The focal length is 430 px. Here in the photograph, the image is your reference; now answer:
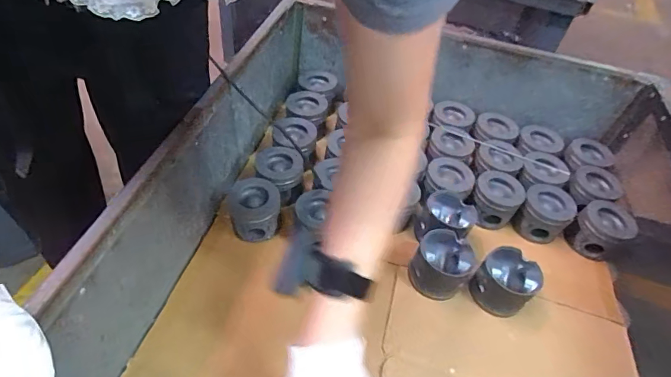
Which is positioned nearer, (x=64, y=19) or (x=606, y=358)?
(x=64, y=19)

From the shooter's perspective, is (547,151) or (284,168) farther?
(547,151)

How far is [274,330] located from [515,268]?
0.399 m

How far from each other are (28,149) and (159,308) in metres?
0.278

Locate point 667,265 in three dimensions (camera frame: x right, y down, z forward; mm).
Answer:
(1065, 249, 1441)

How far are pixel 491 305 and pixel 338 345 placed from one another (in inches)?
14.39

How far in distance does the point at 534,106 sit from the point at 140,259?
83.5cm

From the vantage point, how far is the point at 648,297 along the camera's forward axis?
4.668ft

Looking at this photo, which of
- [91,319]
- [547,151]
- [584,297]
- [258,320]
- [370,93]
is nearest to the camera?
[370,93]

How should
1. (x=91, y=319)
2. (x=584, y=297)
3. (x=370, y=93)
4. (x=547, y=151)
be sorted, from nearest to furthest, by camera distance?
(x=370, y=93), (x=91, y=319), (x=584, y=297), (x=547, y=151)

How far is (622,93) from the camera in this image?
0.866 meters

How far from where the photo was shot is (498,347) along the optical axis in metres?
0.668

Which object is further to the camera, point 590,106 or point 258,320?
point 590,106

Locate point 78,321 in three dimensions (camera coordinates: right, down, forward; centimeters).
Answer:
(-27.8, 14.3, 44.6)

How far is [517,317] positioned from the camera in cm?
71.1

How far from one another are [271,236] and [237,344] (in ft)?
0.629

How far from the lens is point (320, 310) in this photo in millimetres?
406

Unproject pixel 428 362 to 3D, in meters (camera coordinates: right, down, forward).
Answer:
(0.139, 0.262, 0.648)

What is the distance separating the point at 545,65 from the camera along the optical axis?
89.8cm

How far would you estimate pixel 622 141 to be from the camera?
35.82 inches

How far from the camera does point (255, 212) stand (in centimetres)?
71.4

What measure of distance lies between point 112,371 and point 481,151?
2.447ft

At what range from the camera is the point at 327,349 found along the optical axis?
0.413m
